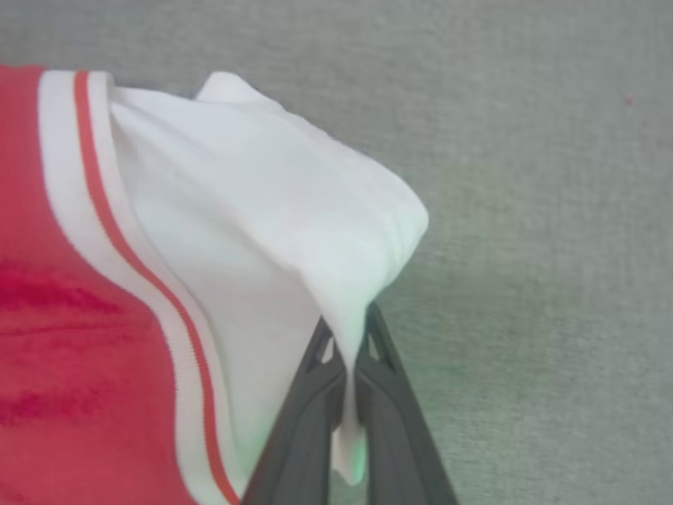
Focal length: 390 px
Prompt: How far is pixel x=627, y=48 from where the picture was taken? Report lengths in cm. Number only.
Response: 18.5

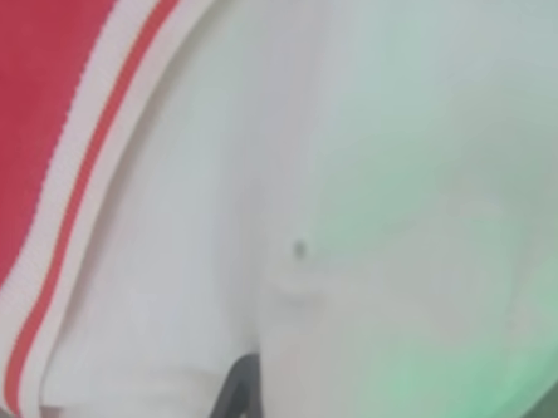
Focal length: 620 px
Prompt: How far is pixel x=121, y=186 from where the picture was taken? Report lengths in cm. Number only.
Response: 12.6

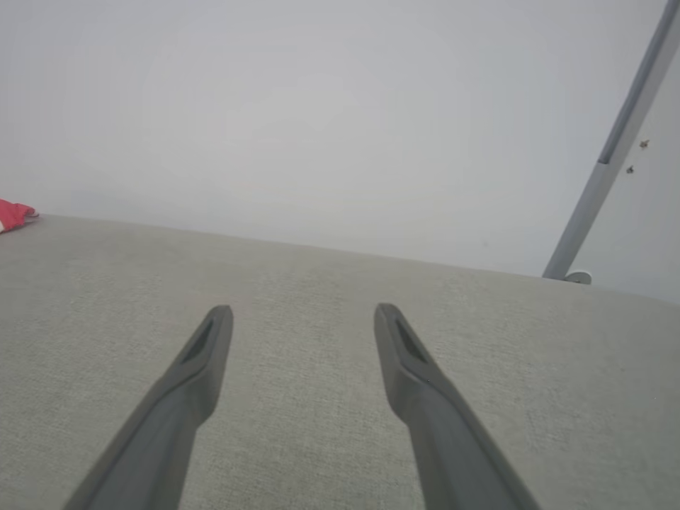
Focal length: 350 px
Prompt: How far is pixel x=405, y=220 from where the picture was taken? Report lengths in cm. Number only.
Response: 61.3

